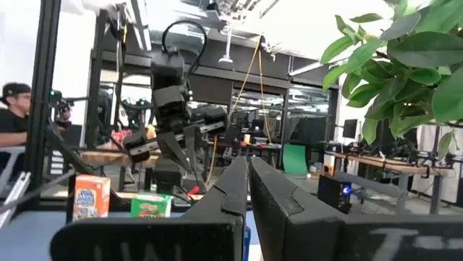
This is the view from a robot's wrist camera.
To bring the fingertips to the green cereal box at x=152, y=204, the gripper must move 17.1 cm left, 25.4 cm down and 30.3 cm forward.
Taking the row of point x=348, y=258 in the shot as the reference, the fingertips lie above it.
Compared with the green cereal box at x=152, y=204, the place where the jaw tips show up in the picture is higher.
